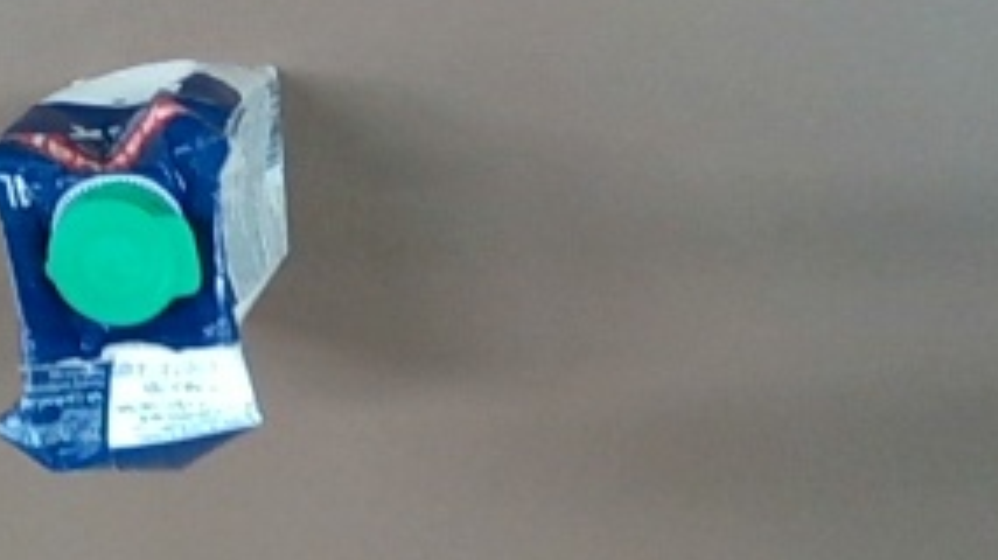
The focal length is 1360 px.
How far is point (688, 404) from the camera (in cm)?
51.2
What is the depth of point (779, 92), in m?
0.49
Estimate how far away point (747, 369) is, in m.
0.51
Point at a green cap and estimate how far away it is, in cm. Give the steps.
Position in the image: (124, 250)
Edges: (78, 183), (157, 312)
Apparent size = √((157 - 78)² + (312 - 183)²) = 151 px
True size ≈ 3.3 cm
Depth = focal length × true size / apparent size = 1360 × 3.3 / 151 = 29.7 cm
